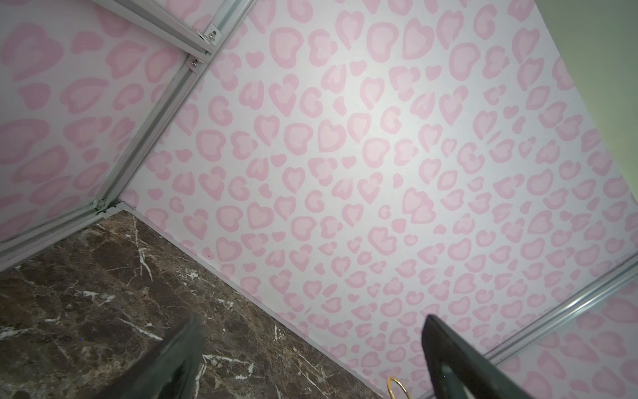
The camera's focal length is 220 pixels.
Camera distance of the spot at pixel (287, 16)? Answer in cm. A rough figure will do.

46

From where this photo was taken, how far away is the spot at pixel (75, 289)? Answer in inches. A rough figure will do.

14

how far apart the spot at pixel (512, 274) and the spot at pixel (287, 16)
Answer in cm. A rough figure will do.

91

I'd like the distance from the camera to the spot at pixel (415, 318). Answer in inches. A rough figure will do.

29

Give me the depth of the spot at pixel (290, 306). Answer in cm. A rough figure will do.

69

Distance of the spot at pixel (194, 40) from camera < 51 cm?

Yes

